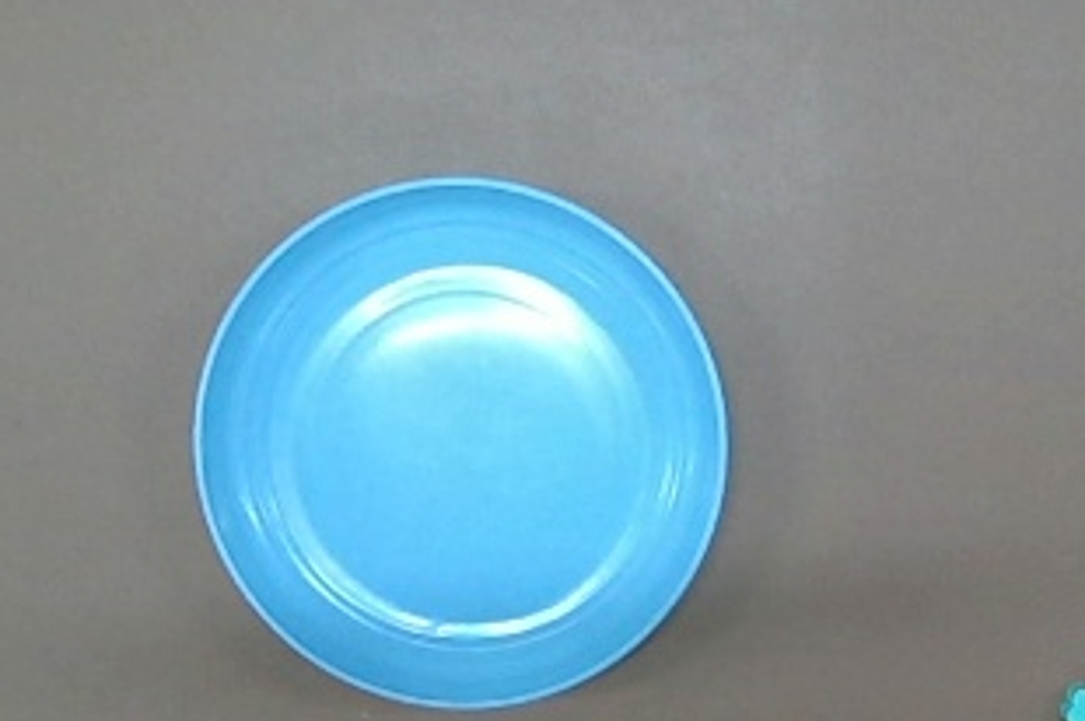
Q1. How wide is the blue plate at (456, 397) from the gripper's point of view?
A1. 19.7 cm

